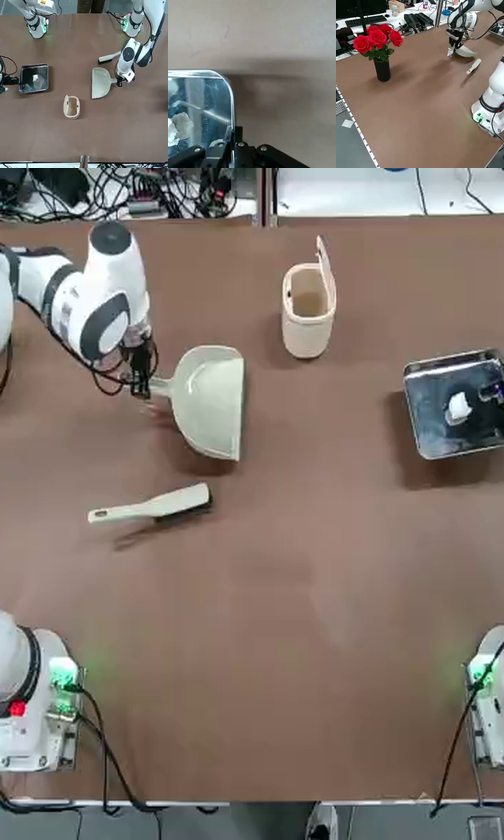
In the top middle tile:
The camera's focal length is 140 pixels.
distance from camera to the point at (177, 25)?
0.261 m
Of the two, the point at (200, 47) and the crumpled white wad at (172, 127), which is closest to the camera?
the crumpled white wad at (172, 127)
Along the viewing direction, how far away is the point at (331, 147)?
0.202 m
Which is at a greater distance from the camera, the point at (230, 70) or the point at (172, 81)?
the point at (230, 70)
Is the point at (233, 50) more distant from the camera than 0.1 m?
yes
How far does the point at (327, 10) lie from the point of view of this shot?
0.170 m
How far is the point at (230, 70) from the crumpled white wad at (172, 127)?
0.134 m
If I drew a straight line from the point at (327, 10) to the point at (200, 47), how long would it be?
0.207 m
